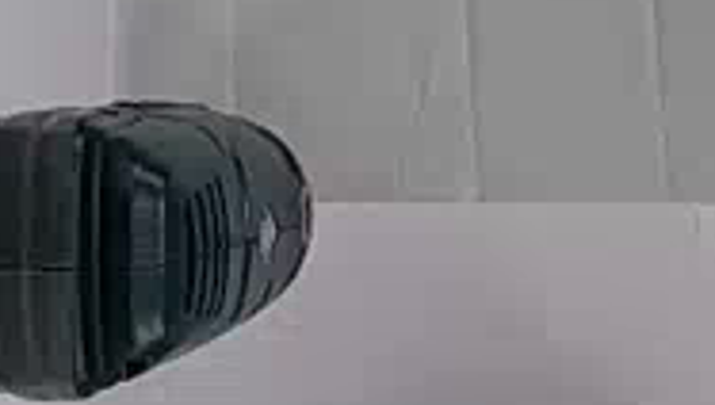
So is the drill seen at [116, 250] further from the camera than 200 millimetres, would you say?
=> No
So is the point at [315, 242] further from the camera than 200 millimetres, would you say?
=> Yes
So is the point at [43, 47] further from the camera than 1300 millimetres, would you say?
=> No
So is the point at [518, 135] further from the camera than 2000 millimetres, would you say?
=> No
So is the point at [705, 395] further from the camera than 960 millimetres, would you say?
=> No
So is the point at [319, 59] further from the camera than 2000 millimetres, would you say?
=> No
